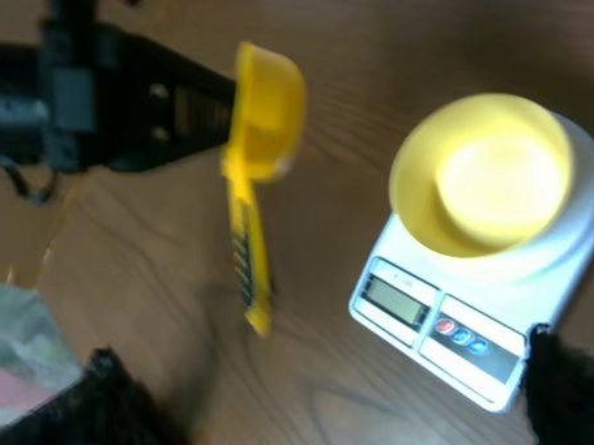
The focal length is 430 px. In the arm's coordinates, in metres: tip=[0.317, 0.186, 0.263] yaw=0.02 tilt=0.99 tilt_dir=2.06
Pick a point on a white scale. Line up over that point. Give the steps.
White scale: pixel (454, 308)
Going straight down, the gripper lands at: (530, 407)
Offset right in the picture ≈ -0.038 m
Offset up in the picture ≈ 0.072 m
Picture right, in the arm's axes = (cos(yaw), sin(yaw)) = (cos(0.02), sin(0.02)) = (1.000, 0.020)
Picture up, in the arm's axes = (-sin(yaw), cos(yaw)) = (-0.020, 1.000)
Move = offset right × picture right + offset up × picture up = -0.038 × (1.000, 0.020) + 0.072 × (-0.020, 1.000) = (-0.039, 0.071) m
New position = tip + move = (0.317, 0.186) + (-0.039, 0.071) = (0.278, 0.257) m
Distance to move = √((-0.039)² + 0.071²) = 0.081 m
Lined up to begin with (within 0.02 m)? 0.081 ≥ 0.02, so no
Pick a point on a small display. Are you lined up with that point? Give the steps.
Small display: pixel (383, 294)
Going straight down, the gripper lands at: (530, 407)
Offset right in the picture ≈ -0.099 m
Offset up in the picture ≈ 0.093 m
Picture right, in the arm's axes = (cos(yaw), sin(yaw)) = (cos(0.02), sin(0.02)) = (1.000, 0.020)
Picture up, in the arm's axes = (-sin(yaw), cos(yaw)) = (-0.020, 1.000)
Move = offset right × picture right + offset up × picture up = -0.099 × (1.000, 0.020) + 0.093 × (-0.020, 1.000) = (-0.101, 0.091) m
New position = tip + move = (0.317, 0.186) + (-0.101, 0.091) = (0.216, 0.277) m
Distance to move = √((-0.101)² + 0.091²) = 0.136 m
Lined up (within 0.02 m)? 0.136 ≥ 0.02, so no
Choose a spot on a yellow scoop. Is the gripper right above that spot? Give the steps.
Yellow scoop: pixel (269, 110)
Going straight down, the gripper lands at: (530, 407)
Offset right in the picture ≈ -0.043 m
Offset up in the picture ≈ 0.117 m
Picture right, in the arm's axes = (cos(yaw), sin(yaw)) = (cos(0.02), sin(0.02)) = (1.000, 0.020)
Picture up, in the arm's axes = (-sin(yaw), cos(yaw)) = (-0.020, 1.000)
Move = offset right × picture right + offset up × picture up = -0.043 × (1.000, 0.020) + 0.117 × (-0.020, 1.000) = (-0.045, 0.116) m
New position = tip + move = (0.317, 0.186) + (-0.045, 0.116) = (0.272, 0.302) m
Distance to move = √((-0.045)² + 0.116²) = 0.124 m
Lined up (within 0.02 m)? 0.124 ≥ 0.02, so no
